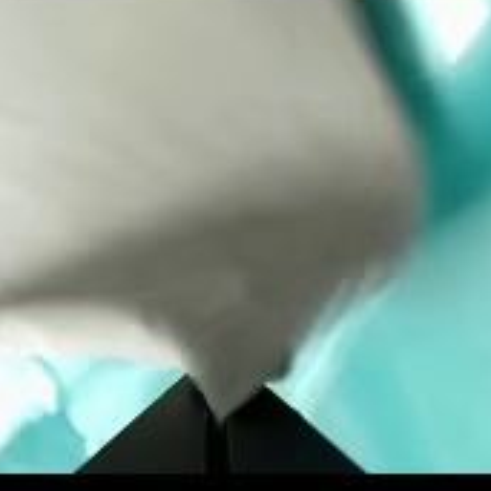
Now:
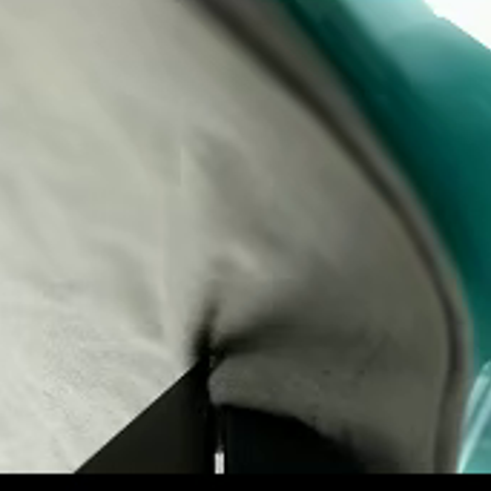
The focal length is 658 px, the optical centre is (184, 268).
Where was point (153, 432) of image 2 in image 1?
on the gripper
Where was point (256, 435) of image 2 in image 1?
on the gripper
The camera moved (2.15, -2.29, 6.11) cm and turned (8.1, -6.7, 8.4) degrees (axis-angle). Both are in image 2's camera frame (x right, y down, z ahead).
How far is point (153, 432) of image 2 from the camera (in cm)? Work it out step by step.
Same point in image 1: it moves with the camera, so can't triangulate
Depth by eye ≈ 14.3 cm
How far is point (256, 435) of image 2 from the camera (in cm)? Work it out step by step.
Same point in image 1: it moves with the camera, so can't triangulate
Depth by eye ≈ 14.1 cm
